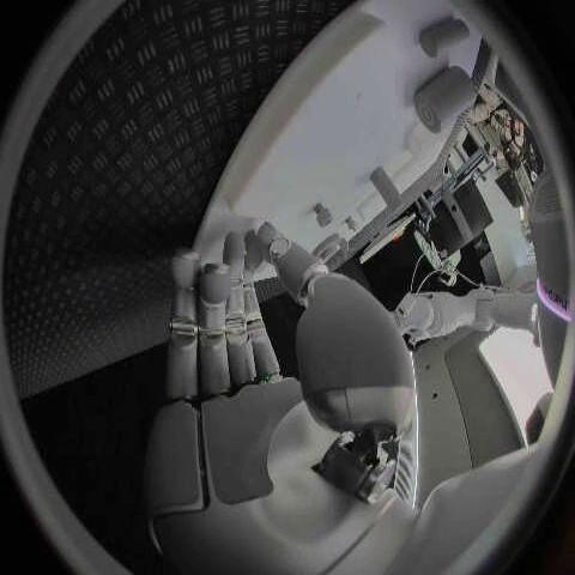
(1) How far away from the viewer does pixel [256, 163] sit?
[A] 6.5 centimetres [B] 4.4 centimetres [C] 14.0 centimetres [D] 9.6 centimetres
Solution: [A] 6.5 centimetres
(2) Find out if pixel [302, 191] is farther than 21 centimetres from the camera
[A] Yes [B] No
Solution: [B] No
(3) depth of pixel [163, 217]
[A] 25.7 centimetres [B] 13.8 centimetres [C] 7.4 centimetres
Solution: [C] 7.4 centimetres
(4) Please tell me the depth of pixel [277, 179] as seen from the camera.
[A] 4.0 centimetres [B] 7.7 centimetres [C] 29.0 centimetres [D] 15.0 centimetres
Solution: [B] 7.7 centimetres
